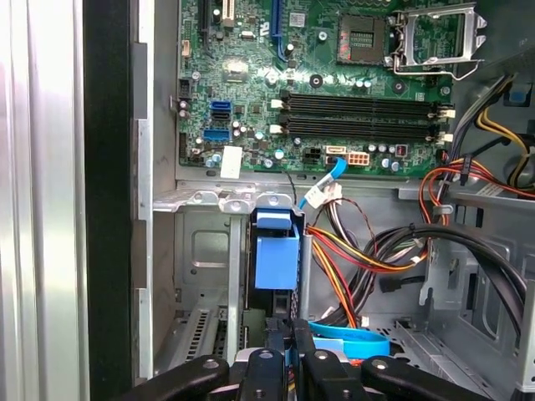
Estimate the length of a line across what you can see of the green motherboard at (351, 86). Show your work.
Actual size ≈ 24.5 cm
Edges: (179, 81), (449, 89)
Size in pixels = sqrt((449 - 179)^2 + (89 - 81)^2) = 270 px
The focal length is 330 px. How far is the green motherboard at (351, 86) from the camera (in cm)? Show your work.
Depth = focal length * actual size / size in pixels = 330 * 24.5 / 270 = 29.9 cm
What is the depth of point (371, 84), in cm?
30.0
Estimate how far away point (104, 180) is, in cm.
14.2
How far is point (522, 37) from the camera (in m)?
0.237
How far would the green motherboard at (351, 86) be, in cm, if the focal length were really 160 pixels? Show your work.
Depth = focal length * actual size / size in pixels = 160 * 24.5 / 270 = 14.5 cm
